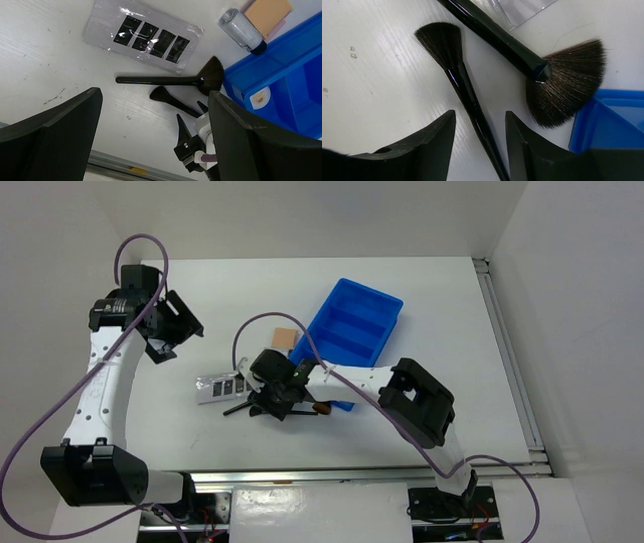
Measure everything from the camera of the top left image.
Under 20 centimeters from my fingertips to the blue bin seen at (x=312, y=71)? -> No
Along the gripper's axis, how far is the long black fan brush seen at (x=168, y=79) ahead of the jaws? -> Close to 14.9 centimeters.
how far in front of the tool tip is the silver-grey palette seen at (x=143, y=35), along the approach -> 17.8 centimeters or so.
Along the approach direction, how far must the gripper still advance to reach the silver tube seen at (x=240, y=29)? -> The silver tube seen at (x=240, y=29): 19.3 centimeters.
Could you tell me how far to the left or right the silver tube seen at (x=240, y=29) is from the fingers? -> Just about 12.5 centimeters to the right.
